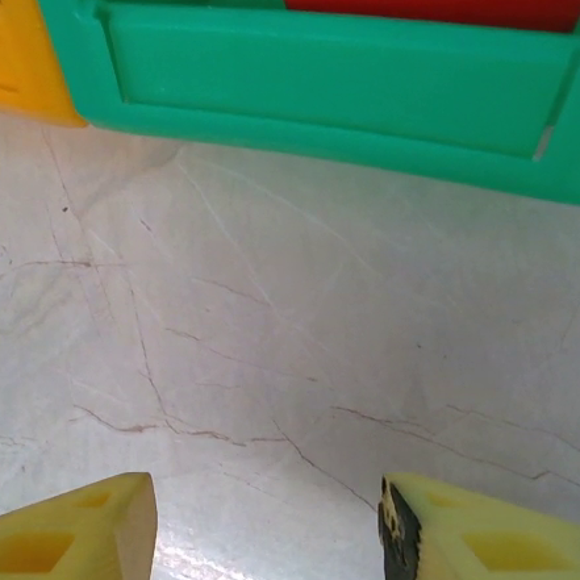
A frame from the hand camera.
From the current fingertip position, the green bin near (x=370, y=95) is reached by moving 2.0cm right, 6.5cm up and 3.9cm forward.
